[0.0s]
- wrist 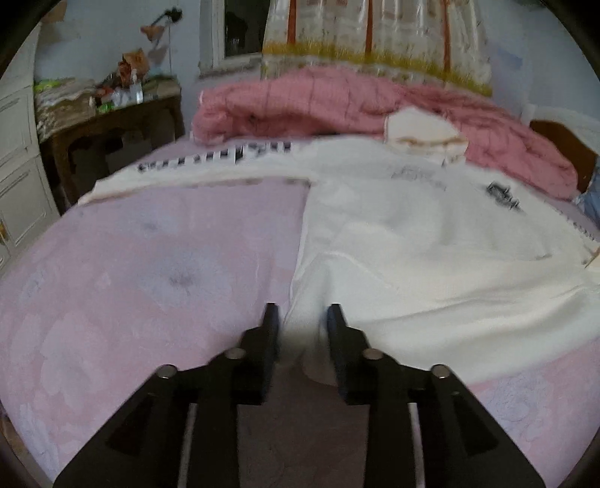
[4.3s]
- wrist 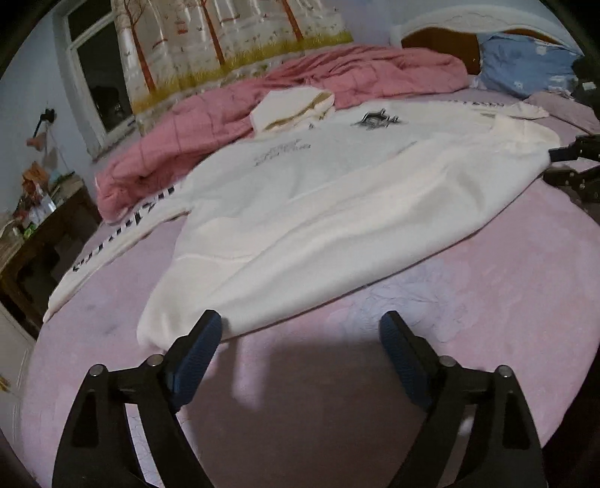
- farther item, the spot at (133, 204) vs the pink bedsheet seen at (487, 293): the spot at (133, 204)
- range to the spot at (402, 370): 7.5 centimeters
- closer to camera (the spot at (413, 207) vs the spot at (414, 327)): the spot at (414, 327)
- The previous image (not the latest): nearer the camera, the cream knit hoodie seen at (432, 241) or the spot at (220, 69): the cream knit hoodie seen at (432, 241)
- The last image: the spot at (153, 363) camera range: 6.4 centimeters
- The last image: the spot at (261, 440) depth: 7.7 centimeters
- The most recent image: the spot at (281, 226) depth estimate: 20.0 centimeters
